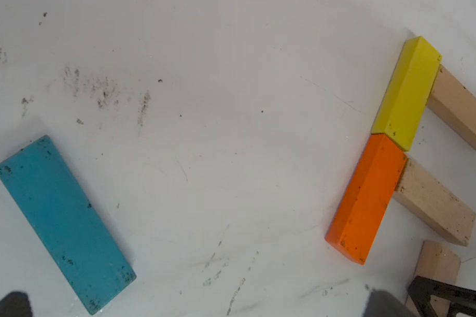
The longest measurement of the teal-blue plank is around 8.9 centimetres.
